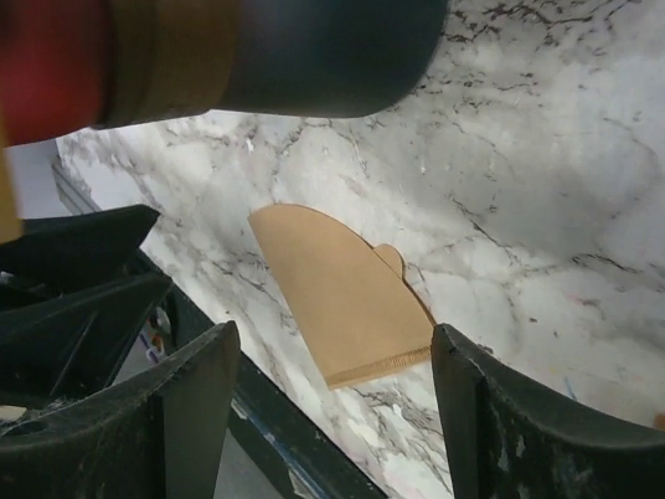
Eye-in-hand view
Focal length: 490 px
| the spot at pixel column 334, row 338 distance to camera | 10.8 inches. |
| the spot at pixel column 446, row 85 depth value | 6.6 inches. |
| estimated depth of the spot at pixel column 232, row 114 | 11.3 inches. |
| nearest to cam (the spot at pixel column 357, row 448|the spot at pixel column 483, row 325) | The spot at pixel column 483, row 325. |
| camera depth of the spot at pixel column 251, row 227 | 12.2 inches. |
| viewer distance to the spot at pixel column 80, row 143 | 22.5 inches. |
